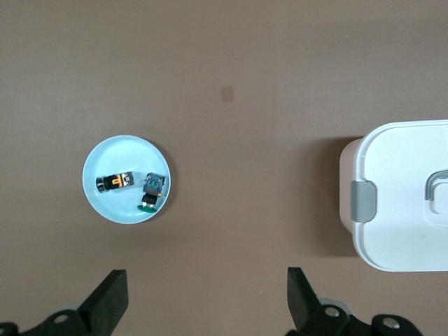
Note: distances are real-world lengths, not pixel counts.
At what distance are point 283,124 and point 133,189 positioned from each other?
344 mm

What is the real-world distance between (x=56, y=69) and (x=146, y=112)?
0.208 metres

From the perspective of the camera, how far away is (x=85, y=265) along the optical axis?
60.1 centimetres

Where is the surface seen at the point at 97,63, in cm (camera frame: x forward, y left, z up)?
(55.6, 26.7, 22.2)

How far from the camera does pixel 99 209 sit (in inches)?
22.65

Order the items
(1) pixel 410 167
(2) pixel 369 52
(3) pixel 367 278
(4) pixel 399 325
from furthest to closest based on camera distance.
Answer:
(3) pixel 367 278 → (2) pixel 369 52 → (1) pixel 410 167 → (4) pixel 399 325

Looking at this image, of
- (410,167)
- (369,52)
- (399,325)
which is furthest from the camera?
(369,52)

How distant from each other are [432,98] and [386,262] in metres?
0.356

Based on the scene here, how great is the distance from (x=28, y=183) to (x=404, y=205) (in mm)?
726

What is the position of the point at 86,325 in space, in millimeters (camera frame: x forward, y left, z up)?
(105, 54, -60)

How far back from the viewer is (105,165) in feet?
1.889

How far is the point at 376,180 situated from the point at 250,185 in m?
0.240

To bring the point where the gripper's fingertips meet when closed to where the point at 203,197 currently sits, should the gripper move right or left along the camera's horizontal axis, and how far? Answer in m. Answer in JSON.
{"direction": "left", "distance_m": 0.038}

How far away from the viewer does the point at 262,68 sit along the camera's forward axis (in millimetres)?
548

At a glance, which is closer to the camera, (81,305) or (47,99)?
(81,305)

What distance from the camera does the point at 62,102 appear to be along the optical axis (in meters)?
0.566

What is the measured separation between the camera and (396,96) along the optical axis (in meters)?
0.547

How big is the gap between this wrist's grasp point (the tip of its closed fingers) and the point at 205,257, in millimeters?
447

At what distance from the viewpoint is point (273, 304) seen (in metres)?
0.598

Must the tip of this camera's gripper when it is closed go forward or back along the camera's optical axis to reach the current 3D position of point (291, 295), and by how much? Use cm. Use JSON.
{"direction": "back", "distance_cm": 2.4}

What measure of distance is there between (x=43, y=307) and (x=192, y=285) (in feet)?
1.138

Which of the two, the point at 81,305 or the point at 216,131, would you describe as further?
the point at 216,131

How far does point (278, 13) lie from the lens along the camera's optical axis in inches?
21.15

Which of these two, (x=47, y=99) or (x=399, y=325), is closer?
(x=399, y=325)

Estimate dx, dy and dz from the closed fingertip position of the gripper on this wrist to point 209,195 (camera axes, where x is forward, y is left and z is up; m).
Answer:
(0.413, 0.026, 0.010)

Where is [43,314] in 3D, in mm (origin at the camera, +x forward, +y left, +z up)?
(614, 417, -327)

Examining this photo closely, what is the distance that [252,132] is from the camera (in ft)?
1.843
